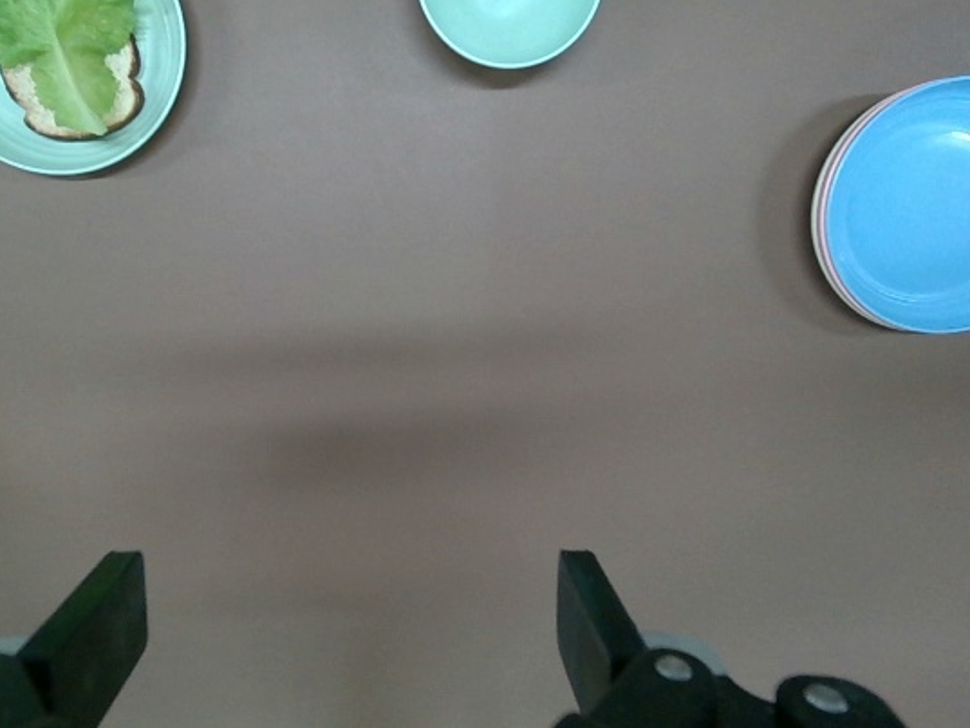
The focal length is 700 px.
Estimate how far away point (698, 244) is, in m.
0.573
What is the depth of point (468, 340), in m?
0.580
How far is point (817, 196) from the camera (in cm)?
55.3
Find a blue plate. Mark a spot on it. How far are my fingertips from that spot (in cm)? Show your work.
Where the fingertips would meet: at (353, 567), depth ≈ 16.4 cm
Blue plate: at (900, 194), depth ≈ 56.1 cm
Forward = object depth - fingertip depth = 56.1 - 16.4 = 39.7 cm
Right of the fingertips ≈ 41.7 cm
Down from the fingertips ≈ -15.0 cm
Distance = √(forward² + right² + down²) = √(39.7² + 41.7² + (-15.0)²) = 59.5 cm
